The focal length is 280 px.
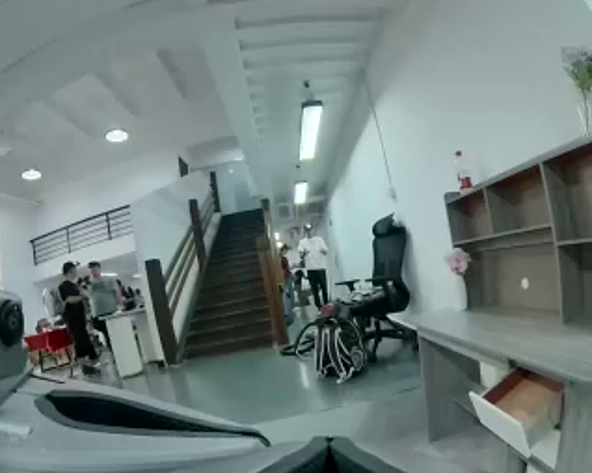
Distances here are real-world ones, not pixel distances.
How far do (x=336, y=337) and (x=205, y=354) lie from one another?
216.8 centimetres

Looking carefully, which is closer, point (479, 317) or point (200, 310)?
point (479, 317)

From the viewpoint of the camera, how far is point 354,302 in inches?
84.02

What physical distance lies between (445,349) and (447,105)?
1.331 metres

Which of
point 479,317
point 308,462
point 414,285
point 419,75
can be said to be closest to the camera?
point 308,462

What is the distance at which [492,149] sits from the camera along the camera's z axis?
1.124 m

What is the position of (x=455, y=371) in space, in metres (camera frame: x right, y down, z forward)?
(0.823, 0.673, 1.187)

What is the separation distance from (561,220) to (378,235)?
6.042 feet

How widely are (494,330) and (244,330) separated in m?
3.041

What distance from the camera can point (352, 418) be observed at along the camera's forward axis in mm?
1306

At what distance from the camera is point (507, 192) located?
1031 millimetres

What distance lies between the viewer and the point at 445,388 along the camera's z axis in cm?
117.6

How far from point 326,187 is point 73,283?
3.867m

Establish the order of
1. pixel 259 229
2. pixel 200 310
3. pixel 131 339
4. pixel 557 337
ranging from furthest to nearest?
pixel 259 229 → pixel 200 310 → pixel 131 339 → pixel 557 337

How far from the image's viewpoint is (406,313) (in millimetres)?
2302

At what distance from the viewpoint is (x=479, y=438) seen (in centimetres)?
103.4

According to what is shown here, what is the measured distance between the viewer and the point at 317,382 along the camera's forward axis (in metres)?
1.758

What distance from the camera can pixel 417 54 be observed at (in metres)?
1.619

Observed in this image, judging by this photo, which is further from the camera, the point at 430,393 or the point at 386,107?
the point at 386,107

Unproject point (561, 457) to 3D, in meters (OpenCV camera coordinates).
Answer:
(0.651, 0.508, 0.365)

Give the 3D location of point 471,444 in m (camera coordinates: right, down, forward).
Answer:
(0.907, 1.043, 1.015)

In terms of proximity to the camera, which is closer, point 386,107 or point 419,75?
point 419,75

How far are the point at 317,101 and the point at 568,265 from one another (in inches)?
95.50
